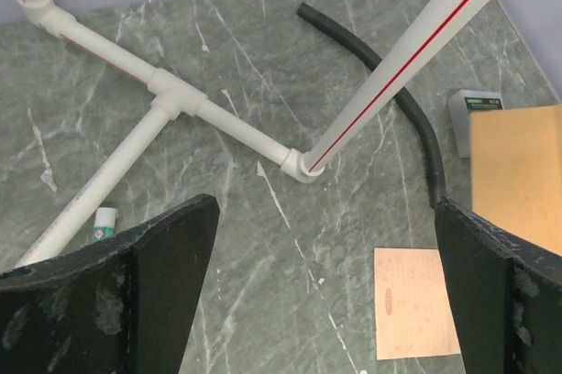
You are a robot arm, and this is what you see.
Q: How far must you still advance to be level with the smooth orange-brown envelope @ (537, 158)?
A: 22.7cm
Q: Gripper needs to go left or right to reach the smooth orange-brown envelope @ (537, 158)?
A: Right
